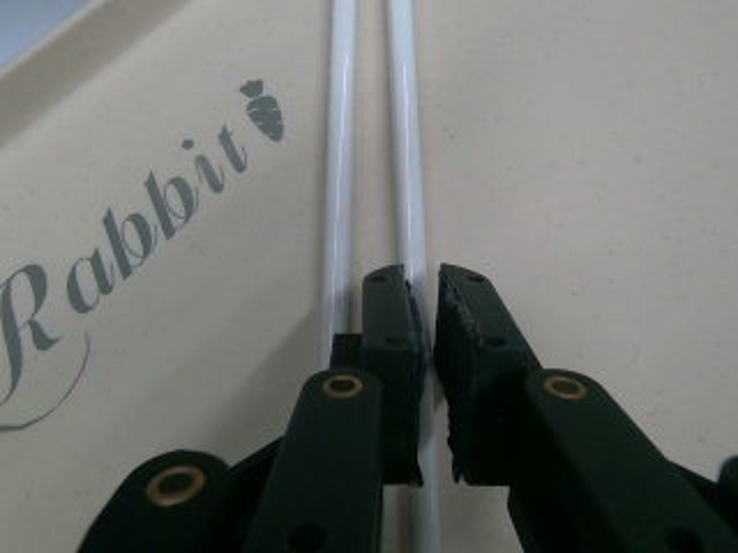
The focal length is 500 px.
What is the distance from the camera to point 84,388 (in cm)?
11.5

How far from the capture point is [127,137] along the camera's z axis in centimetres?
13.5

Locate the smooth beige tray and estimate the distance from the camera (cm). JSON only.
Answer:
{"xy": [639, 173], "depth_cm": 13.0}

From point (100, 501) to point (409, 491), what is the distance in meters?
0.068

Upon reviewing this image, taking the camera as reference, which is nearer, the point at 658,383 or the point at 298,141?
the point at 658,383

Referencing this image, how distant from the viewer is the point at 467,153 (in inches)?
5.19

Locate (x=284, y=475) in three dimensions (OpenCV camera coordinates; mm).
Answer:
(-9, 21, 53)

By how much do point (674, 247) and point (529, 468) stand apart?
85mm

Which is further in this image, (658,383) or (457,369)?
(658,383)

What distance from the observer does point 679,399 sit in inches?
4.42

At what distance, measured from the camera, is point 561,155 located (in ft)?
0.431

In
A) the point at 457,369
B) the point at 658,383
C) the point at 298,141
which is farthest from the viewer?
the point at 298,141

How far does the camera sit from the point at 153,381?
11.5 centimetres

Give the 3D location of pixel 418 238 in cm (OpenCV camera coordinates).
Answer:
(1.2, -0.9, 12.4)

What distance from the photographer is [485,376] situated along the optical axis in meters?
0.073

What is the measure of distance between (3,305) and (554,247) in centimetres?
13.5

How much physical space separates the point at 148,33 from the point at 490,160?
0.102 m

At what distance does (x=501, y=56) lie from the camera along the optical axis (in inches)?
5.56
